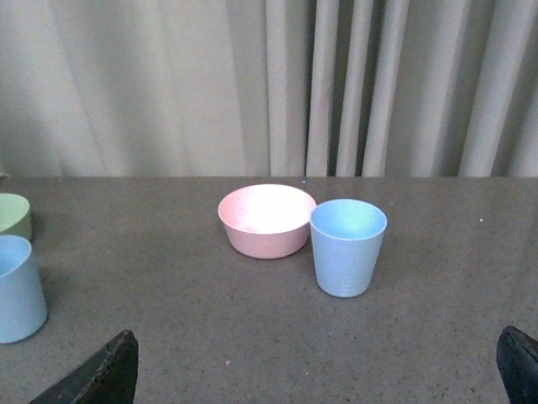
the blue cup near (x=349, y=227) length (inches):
4
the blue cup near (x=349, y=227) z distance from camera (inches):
19
